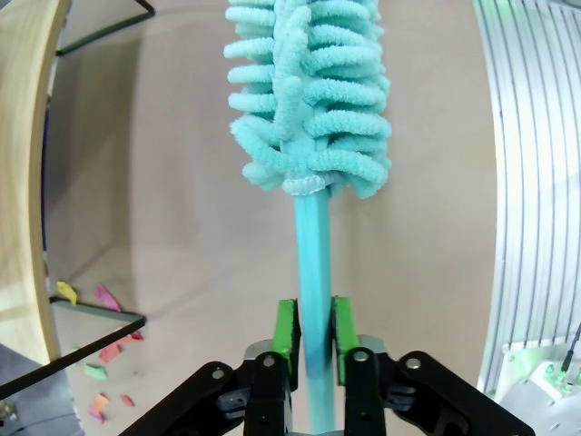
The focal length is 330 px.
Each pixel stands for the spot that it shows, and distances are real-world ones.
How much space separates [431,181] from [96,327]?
46.2 cm

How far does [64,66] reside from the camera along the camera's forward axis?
390mm

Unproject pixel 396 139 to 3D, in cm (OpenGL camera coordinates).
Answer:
(10.1, 8.2, -30.5)

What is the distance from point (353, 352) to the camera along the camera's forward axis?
3.98 inches

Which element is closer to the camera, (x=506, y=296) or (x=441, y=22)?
(x=441, y=22)

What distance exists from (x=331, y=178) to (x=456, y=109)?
25.3cm

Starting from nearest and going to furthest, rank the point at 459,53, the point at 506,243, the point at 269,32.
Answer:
1. the point at 269,32
2. the point at 459,53
3. the point at 506,243

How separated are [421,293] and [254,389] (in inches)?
10.29

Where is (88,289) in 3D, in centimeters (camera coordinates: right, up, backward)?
(-28.4, -9.2, -39.3)

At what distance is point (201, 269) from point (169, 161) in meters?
0.13

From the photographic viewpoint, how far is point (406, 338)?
313mm

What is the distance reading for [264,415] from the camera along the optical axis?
7.8 centimetres

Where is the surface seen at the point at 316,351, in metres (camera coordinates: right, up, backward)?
(0.010, -0.052, -0.126)

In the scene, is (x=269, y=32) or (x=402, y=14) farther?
(x=402, y=14)

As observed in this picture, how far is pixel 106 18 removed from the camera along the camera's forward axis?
0.37 metres

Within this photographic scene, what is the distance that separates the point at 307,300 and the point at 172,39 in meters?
0.38

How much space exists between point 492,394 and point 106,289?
2.001 feet

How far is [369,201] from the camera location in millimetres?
314

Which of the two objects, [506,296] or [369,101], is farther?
[506,296]

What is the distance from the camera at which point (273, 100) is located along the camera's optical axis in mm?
106

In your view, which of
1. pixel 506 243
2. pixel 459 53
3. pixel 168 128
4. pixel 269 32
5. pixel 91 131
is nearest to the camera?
pixel 269 32

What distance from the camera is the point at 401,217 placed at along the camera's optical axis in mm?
309

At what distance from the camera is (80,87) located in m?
0.38
